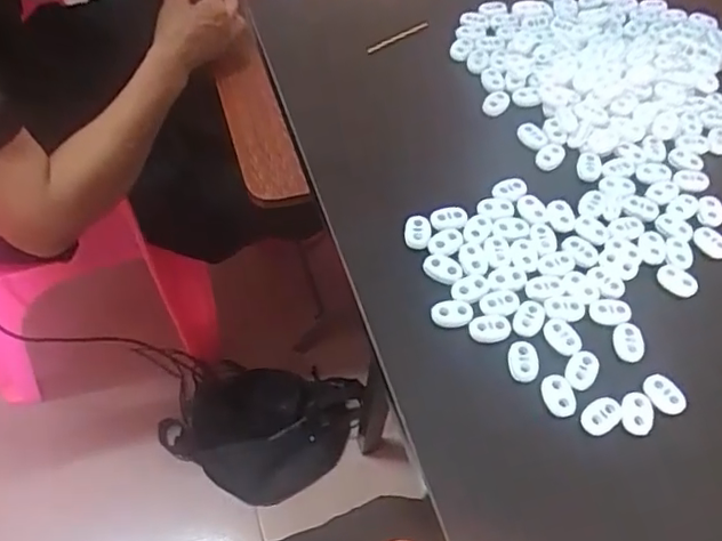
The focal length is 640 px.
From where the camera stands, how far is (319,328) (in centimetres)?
108.8

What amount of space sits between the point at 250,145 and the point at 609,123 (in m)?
0.399

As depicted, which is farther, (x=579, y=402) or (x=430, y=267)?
(x=430, y=267)

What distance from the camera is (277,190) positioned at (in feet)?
2.260

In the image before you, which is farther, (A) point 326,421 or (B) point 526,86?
(A) point 326,421

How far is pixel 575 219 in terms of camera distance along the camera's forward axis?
39.5 centimetres

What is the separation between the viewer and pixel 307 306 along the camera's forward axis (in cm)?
105.4

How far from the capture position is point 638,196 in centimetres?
41.0

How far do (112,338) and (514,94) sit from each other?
0.792 meters

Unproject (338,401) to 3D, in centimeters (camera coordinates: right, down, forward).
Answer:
(-3.8, 22.6, 108.9)

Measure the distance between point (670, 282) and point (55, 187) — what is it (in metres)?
0.593

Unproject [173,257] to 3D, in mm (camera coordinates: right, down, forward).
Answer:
(-271, -17, 929)

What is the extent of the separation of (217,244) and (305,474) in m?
0.381

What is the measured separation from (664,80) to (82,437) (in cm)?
130.3

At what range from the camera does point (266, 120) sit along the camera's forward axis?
2.361 ft

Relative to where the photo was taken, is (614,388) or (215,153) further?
(215,153)

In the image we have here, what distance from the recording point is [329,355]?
111.6 cm

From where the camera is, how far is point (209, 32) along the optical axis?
2.532 ft

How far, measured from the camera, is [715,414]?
0.328m

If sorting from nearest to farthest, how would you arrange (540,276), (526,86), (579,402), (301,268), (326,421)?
(579,402)
(540,276)
(526,86)
(301,268)
(326,421)

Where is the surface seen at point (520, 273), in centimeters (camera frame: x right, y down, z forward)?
(9.1, 0.3, 37.0)

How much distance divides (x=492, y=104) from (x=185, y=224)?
590 millimetres

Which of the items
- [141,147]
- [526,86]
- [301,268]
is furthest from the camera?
[301,268]
